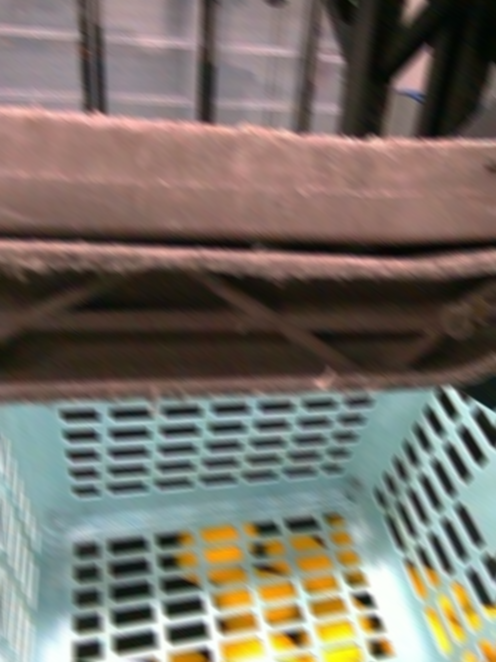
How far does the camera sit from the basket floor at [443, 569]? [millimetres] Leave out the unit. 319
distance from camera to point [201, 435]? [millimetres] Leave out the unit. 324
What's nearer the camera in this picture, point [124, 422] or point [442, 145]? point [442, 145]
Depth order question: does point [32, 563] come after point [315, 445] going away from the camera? Nope
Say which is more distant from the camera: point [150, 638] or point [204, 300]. point [150, 638]
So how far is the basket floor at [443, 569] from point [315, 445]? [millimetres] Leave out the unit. 101
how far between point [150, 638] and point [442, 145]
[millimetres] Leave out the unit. 311
